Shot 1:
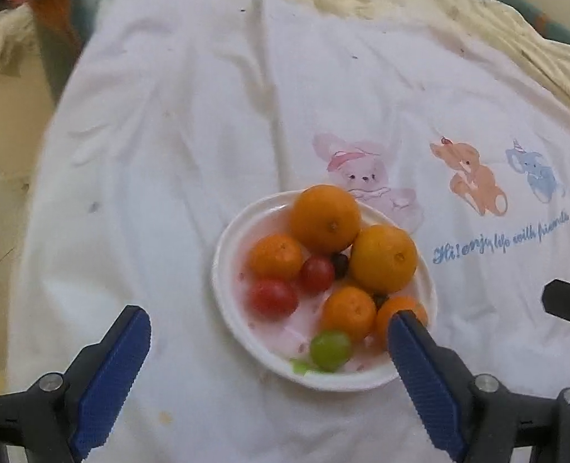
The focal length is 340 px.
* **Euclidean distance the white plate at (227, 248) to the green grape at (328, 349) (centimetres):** 11.7
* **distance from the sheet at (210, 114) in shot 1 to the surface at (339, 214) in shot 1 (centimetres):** 21.1
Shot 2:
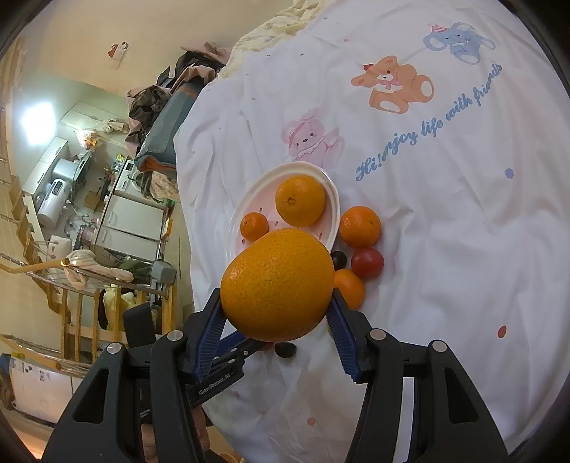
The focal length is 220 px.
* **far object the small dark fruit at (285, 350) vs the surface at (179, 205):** surface at (179, 205)
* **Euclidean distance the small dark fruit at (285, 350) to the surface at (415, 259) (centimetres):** 16.8
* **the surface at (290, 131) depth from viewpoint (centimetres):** 35.3
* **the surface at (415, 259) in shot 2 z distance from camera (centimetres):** 16.8
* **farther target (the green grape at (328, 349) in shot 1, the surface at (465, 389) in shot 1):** green grape at (328, 349) in shot 1
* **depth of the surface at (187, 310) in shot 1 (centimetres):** 24.9
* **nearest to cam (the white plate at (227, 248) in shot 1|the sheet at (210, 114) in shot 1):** white plate
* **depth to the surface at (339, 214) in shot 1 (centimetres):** 29.2
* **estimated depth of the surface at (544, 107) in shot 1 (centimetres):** 59.9
